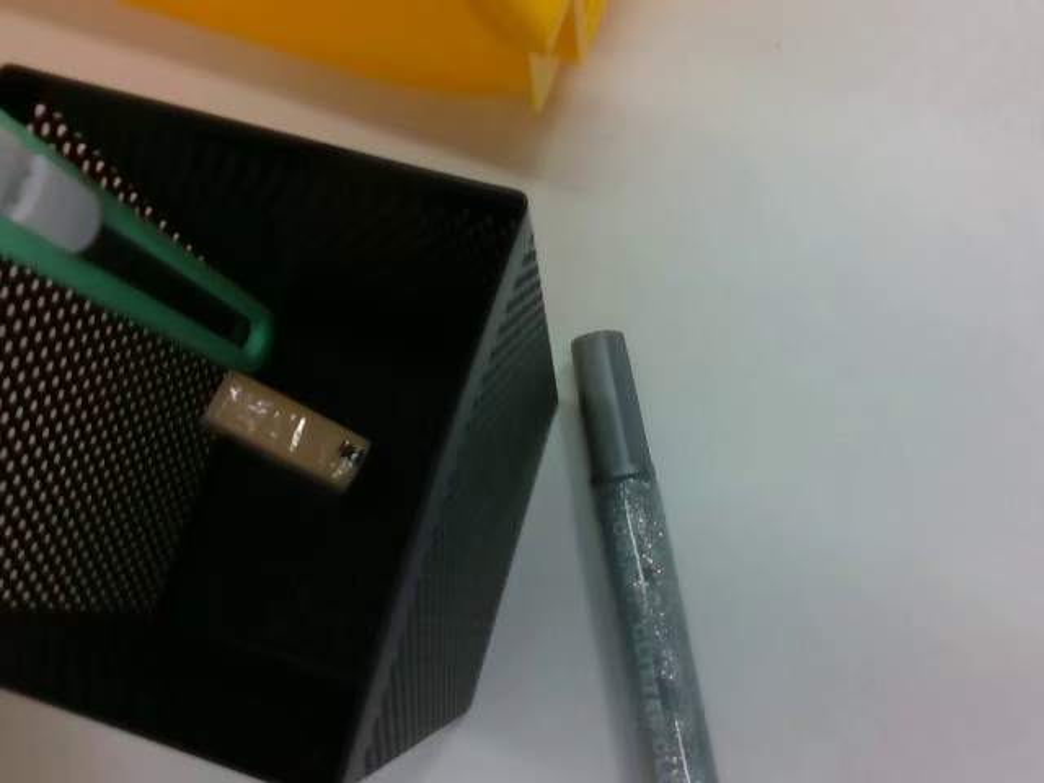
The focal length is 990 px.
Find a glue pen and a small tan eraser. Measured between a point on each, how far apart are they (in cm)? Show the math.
Glue pen: pixel (641, 555), depth ≈ 20.5 cm
Small tan eraser: pixel (287, 434), depth ≈ 19.9 cm
Offset across the image ≈ 7.6 cm
Depth offset = 20.5 - 19.9 = 0.6 cm
Straight-line distance = √(offset across the image² + depth offset²) = √(7.6² + 0.6²) = 7.6 cm
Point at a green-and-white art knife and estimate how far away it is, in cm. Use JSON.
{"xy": [131, 260], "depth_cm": 16.5}
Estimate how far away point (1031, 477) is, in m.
0.208
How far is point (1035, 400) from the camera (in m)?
0.211
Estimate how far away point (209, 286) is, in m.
0.186
